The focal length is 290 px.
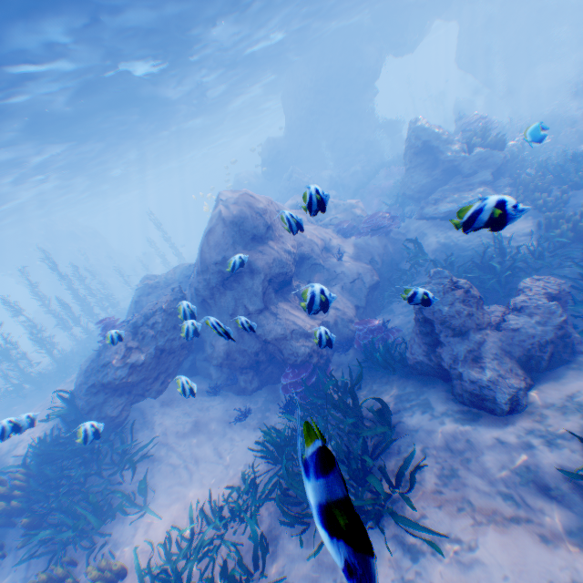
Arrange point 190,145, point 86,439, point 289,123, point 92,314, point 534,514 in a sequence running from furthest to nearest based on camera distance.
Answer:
point 190,145
point 289,123
point 92,314
point 86,439
point 534,514

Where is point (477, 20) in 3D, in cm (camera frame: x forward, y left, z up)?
(2628, -1680, 2443)

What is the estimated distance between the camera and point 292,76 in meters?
27.1

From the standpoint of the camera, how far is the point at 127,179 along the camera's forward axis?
39.5 metres

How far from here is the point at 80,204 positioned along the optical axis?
39688 millimetres

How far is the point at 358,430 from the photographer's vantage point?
577 cm

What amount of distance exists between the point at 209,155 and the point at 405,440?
59.2 m

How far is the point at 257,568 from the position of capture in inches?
206

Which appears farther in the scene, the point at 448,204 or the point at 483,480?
the point at 448,204

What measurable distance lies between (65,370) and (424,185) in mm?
23950

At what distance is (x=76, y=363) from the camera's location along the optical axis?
2047cm

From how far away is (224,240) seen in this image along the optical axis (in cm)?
891

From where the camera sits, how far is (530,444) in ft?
15.1

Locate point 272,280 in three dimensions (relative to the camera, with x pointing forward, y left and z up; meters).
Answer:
(9.07, 0.58, 0.35)

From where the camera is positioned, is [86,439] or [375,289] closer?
[86,439]

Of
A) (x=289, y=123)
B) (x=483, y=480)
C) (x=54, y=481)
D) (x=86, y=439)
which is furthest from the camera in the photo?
(x=289, y=123)

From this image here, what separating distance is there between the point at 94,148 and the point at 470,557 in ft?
95.6

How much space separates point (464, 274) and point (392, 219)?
4.47 m

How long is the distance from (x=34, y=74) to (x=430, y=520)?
18.6 meters

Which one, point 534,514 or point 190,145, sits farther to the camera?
point 190,145

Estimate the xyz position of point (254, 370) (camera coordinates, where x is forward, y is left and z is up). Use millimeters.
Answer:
(9664, 1223, -2612)

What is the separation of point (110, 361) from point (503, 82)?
3839cm

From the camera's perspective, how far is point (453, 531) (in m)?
4.09
